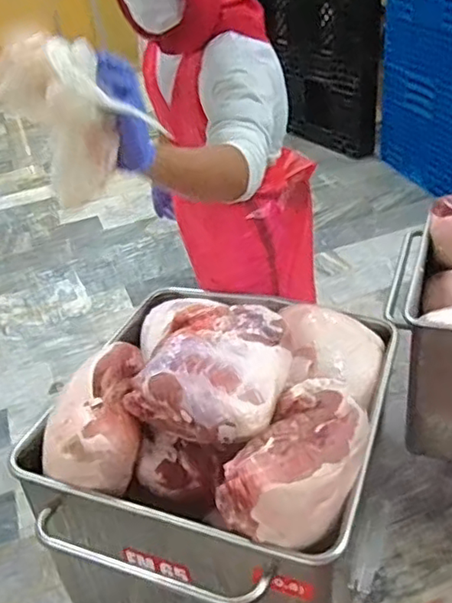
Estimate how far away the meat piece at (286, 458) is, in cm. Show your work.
Opposite edges: (346, 389), (229, 529)
Physical size ≈ 31.7 cm
Size in the image = √((346 - 229)² + (529 - 389)²) = 182 px
Focal length ≈ 600 px
Depth = focal length · physical size / size in the image = 600 · 31.7 / 182 = 104.5 cm
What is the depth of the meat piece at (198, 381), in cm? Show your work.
Opposite edges: (132, 387), (285, 387)
Physical size ≈ 28.6 cm
Size in the image = 285 - 132 = 153 px
Depth = focal length · physical size / size in the image = 600 · 28.6 / 153 = 112.2 cm
